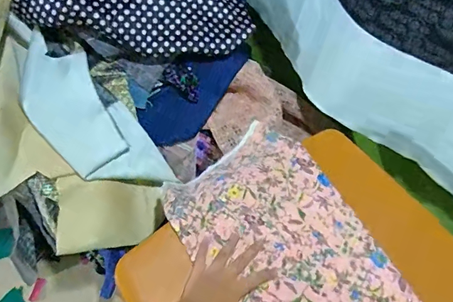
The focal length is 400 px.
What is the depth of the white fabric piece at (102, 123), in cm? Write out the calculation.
Edges: (33, 30), (152, 182)
Physical span ≈ 39.0 cm
Apparent span = √((152 − 33)² + (182 − 30)²) = 193 px
Distance from the camera = focal length × physical span ÷ apparent span = 400 × 39.0 ÷ 193 = 80.8 cm
